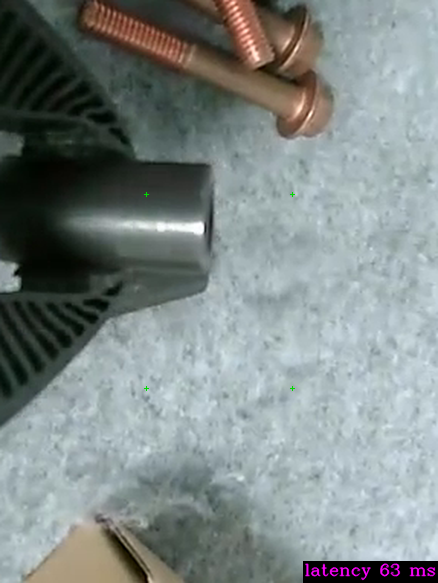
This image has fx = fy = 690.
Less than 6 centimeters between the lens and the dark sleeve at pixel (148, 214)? Nope.
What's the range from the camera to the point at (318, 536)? About 23.9 centimeters.
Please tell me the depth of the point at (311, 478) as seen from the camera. About 23.2 centimeters.
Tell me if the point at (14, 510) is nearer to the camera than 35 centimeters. Yep.
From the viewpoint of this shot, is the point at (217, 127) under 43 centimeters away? Yep.
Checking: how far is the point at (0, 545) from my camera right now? About 18.6 centimeters.
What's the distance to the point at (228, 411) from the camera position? About 21.0 centimeters.
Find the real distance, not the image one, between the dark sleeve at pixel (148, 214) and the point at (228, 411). About 11.4 centimeters.
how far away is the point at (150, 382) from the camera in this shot About 19.6 centimeters.
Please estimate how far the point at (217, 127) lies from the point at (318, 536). About 14.2 centimeters.
